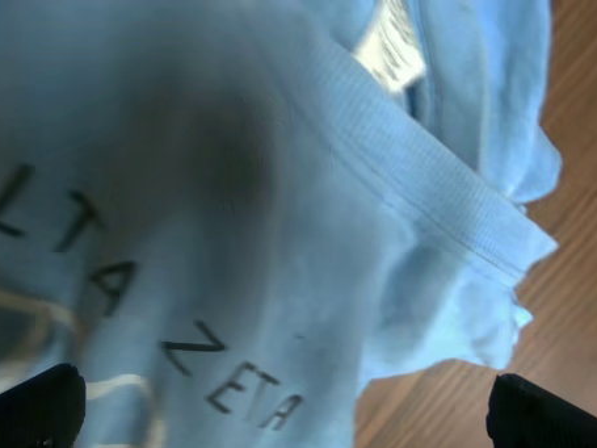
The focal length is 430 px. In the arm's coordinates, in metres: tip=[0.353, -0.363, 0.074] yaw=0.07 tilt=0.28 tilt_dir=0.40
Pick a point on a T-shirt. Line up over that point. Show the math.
T-shirt: at (196, 210)
Spot straight below the gripper: (260, 323)
Error right in the picture ≈ -0.015 m
Error up in the picture ≈ 0.031 m
Picture right, in the arm's axes = (cos(yaw), sin(yaw)) = (cos(0.07), sin(0.07)) = (0.998, 0.070)
Picture up, in the arm's axes = (-sin(yaw), cos(yaw)) = (-0.070, 0.998)
Move = error right × picture right + error up × picture up = -0.015 × (0.998, 0.070) + 0.031 × (-0.070, 0.998) = (-0.017, 0.030) m
New position = tip + move = (0.353, -0.363) + (-0.017, 0.030) = (0.336, -0.333) m
Length of the move = √((-0.017)² + 0.030²) = 0.034 m
Lined up before moving (within 0.02 m)? 0.034 ≥ 0.02, so no
